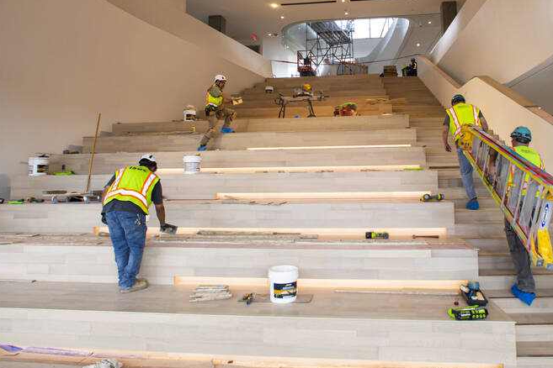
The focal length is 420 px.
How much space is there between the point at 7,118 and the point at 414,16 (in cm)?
1491

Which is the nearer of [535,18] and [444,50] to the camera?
[535,18]

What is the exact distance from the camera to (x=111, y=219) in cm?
423

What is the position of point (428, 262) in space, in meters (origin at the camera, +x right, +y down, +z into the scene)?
(1.38, 0.69, 3.74)

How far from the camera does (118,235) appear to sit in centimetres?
428

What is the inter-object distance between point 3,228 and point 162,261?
254 cm

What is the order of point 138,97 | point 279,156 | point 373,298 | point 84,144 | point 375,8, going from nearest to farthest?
point 373,298 → point 279,156 → point 84,144 → point 138,97 → point 375,8

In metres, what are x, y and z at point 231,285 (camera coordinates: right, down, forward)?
(-0.39, 0.93, 4.28)

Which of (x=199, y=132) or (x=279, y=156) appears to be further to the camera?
(x=199, y=132)

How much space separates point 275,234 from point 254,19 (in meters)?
13.0

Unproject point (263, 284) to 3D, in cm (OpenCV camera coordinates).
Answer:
(-8, 91, 419)

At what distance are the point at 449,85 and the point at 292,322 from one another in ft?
24.6

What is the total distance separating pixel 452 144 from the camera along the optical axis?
493 centimetres

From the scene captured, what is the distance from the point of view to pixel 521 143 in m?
3.74

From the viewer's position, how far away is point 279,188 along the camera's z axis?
5509 millimetres

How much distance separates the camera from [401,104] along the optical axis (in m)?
10.2

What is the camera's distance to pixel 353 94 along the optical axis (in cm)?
1115

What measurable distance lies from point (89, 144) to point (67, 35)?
183 centimetres

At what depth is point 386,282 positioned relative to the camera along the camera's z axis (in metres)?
3.89

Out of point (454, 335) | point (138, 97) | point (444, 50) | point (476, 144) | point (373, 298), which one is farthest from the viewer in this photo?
point (444, 50)

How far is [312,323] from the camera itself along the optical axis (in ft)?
11.0

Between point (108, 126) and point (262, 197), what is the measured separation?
13.6 feet
